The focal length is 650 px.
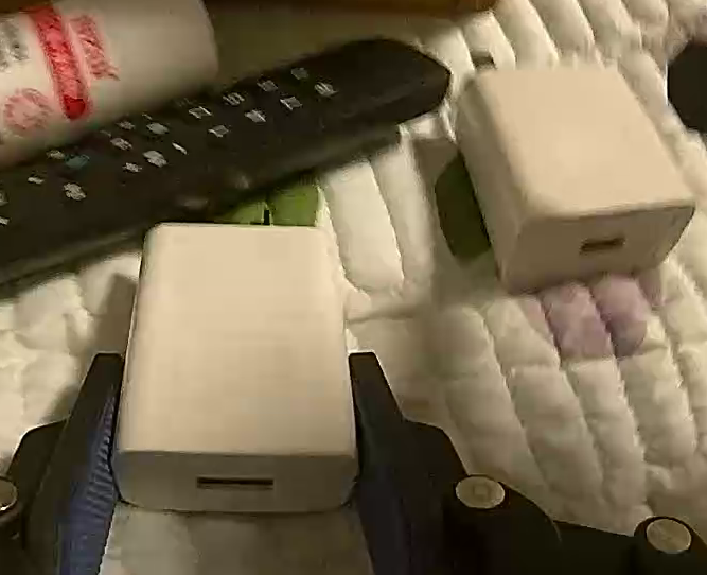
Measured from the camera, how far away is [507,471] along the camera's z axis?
0.136 m

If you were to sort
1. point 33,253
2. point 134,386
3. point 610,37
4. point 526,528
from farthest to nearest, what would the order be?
point 610,37, point 33,253, point 134,386, point 526,528

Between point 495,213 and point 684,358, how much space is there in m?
0.061

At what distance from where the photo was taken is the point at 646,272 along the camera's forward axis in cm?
16.0

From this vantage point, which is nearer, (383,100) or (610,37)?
(383,100)

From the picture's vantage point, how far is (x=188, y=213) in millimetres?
141

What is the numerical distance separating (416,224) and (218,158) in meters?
0.051

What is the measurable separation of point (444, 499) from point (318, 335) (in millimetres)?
39

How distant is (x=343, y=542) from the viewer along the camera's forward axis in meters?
0.119

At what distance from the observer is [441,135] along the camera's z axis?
175 millimetres

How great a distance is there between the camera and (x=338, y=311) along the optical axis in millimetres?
120

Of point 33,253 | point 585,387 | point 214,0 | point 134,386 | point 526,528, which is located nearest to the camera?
point 526,528

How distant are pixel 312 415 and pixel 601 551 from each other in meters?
0.050

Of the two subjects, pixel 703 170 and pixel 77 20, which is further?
pixel 703 170

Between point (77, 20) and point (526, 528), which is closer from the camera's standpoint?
point (526, 528)

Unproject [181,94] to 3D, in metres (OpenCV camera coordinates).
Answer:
(-0.042, -0.048, 0.153)

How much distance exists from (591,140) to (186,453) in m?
0.117

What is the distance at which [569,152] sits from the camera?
0.148 meters

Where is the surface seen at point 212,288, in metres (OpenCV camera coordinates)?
(-0.026, 0.000, 0.118)

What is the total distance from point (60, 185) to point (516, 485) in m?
0.118

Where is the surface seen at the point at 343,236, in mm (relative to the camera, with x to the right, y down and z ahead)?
(-2, -12, 155)

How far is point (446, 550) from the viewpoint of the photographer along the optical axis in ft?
0.263

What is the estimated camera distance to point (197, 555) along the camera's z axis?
4.46 inches
